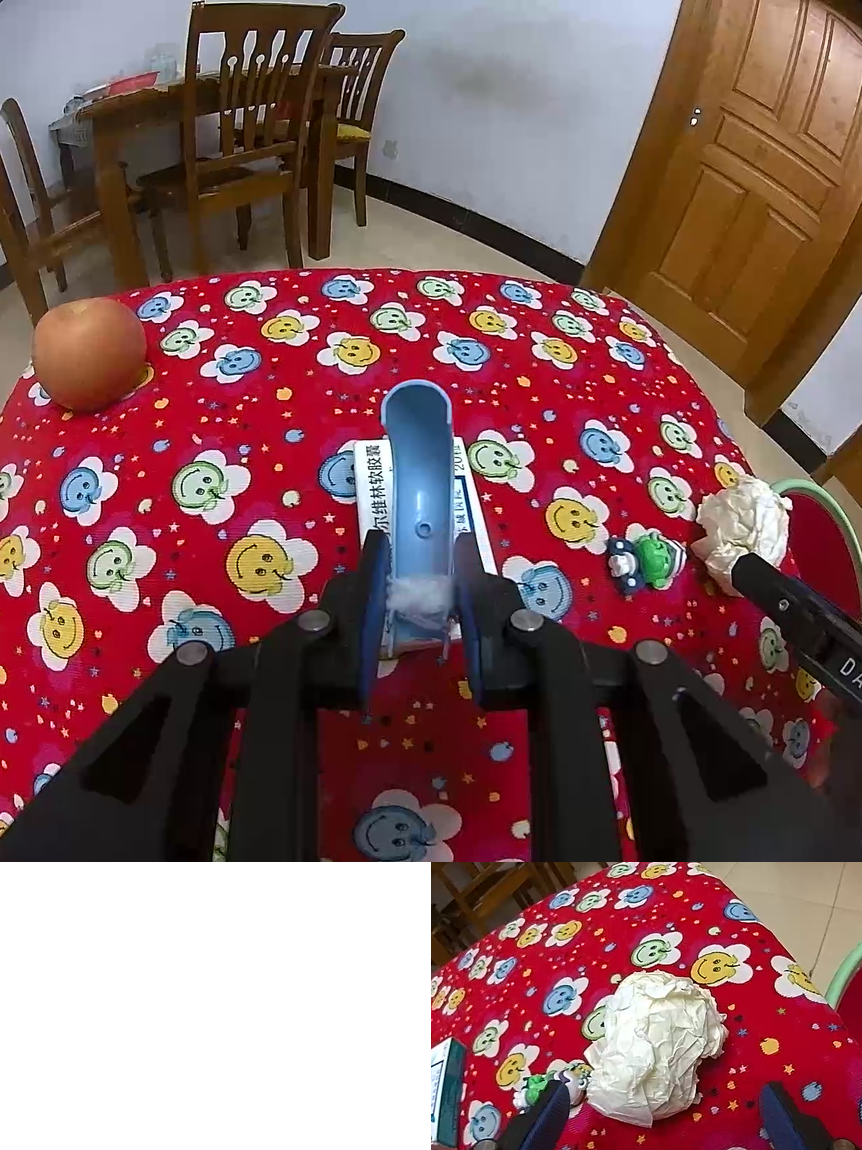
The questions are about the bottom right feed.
Find the true width of the crumpled paper ball at 658,1046. Report lengths in mm.
43

What would a ruler say the crumpled paper ball at 658,1046 is, lengthwise in mm?
63

